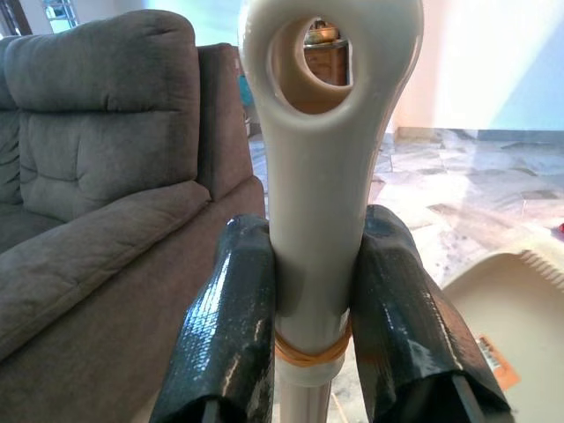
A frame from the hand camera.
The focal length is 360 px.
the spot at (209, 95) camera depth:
91.5 cm
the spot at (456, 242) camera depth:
144.8 cm
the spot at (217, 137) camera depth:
93.9 cm
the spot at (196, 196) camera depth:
88.5 cm
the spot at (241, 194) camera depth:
103.0 cm
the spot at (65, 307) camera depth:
61.4 cm
